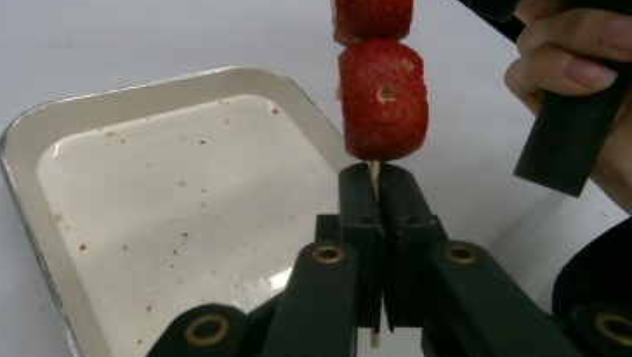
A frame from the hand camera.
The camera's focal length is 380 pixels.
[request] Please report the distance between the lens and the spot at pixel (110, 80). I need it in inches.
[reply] 8.9
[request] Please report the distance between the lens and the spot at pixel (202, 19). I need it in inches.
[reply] 11.3
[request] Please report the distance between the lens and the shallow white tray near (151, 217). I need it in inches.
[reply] 6.9
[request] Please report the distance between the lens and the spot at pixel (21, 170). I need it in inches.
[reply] 6.6
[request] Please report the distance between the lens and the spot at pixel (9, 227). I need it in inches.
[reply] 6.3
